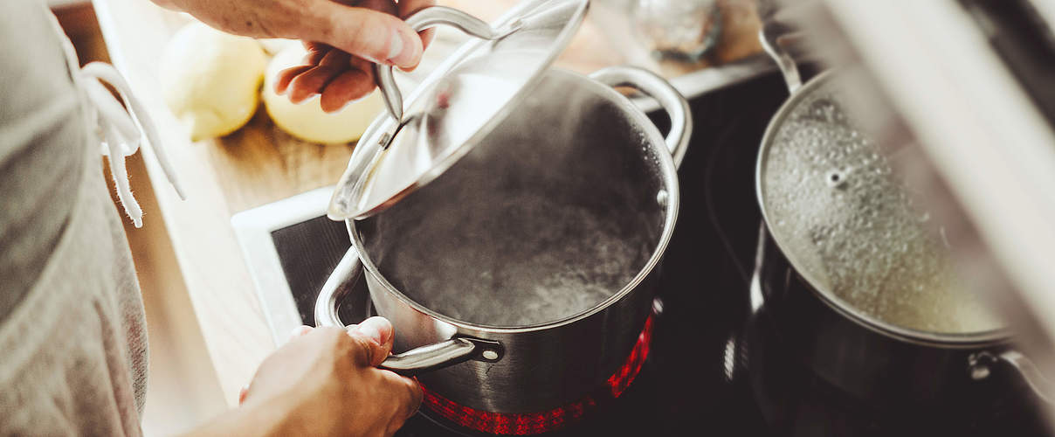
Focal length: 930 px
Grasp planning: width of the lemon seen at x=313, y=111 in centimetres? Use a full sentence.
The lemon seen at x=313, y=111 measures 6.6 centimeters across.
